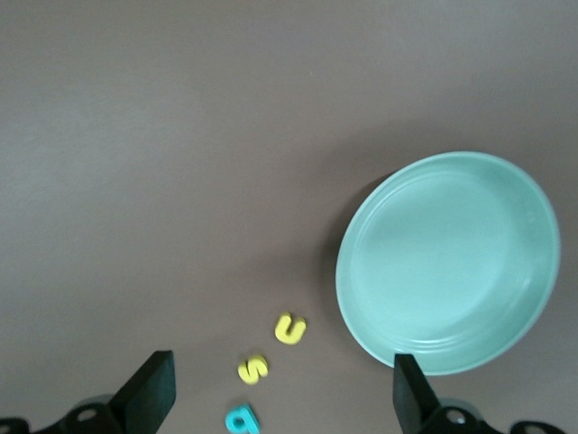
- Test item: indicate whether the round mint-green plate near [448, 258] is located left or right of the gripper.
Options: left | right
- right
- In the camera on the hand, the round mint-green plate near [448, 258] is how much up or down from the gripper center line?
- Up 1.0 cm.
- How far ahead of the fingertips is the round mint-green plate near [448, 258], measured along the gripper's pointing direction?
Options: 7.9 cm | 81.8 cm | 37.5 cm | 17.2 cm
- 17.2 cm
